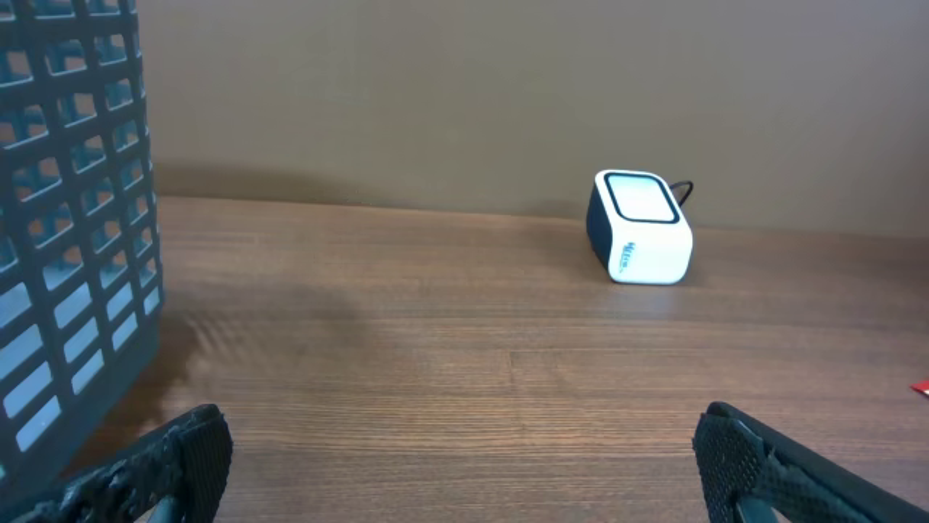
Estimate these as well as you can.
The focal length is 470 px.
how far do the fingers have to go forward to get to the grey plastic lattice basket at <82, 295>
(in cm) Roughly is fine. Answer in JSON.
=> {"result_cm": 14}
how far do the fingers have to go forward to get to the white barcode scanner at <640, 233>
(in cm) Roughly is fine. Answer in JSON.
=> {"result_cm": 38}
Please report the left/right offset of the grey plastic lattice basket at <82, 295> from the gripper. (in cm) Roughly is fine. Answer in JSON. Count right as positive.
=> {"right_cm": -20}
